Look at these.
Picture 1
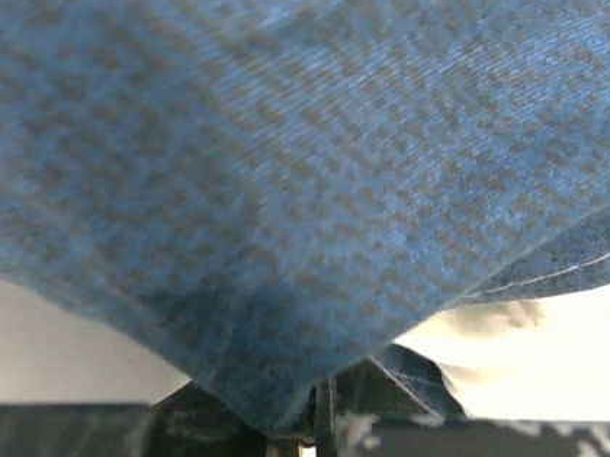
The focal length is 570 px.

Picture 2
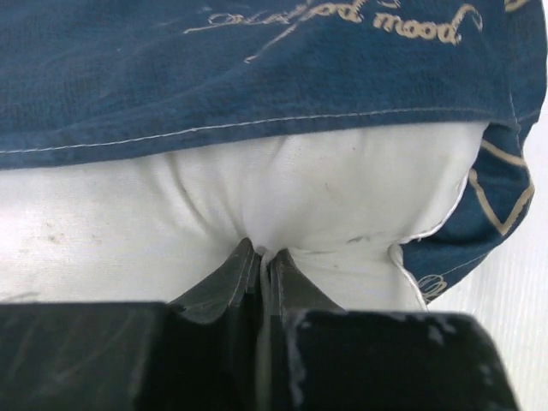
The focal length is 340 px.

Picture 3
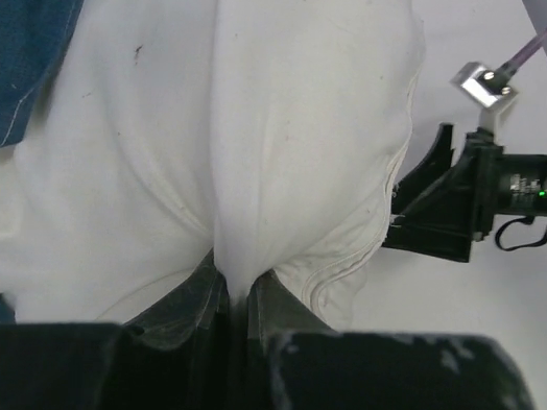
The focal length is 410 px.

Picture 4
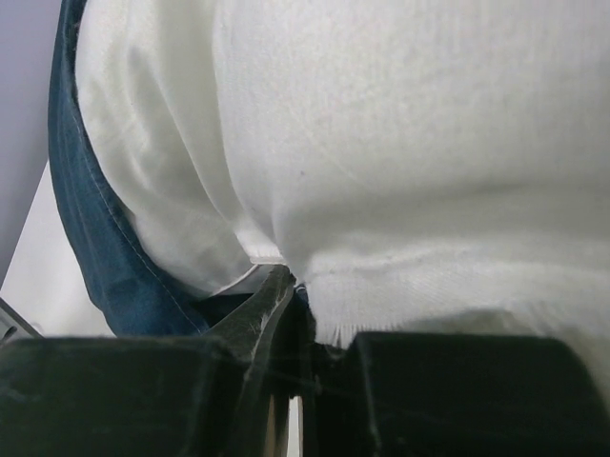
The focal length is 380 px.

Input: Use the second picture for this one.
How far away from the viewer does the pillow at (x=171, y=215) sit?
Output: around 0.146 m
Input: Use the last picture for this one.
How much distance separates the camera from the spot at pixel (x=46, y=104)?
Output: around 0.744 m
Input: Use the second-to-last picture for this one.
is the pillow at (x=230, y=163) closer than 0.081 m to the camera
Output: no
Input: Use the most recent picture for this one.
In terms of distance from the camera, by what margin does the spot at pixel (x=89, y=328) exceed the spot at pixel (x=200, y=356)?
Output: around 0.507 m
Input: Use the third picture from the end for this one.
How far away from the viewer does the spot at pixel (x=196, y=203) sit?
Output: around 0.146 m
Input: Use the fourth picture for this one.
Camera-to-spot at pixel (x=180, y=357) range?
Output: around 0.032 m
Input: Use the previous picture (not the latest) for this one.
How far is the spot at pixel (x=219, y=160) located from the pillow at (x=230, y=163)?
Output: around 0.003 m
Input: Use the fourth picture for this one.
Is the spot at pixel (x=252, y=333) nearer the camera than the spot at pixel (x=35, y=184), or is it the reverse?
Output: the spot at pixel (x=252, y=333)
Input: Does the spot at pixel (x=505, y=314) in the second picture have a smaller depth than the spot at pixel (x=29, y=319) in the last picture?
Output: yes
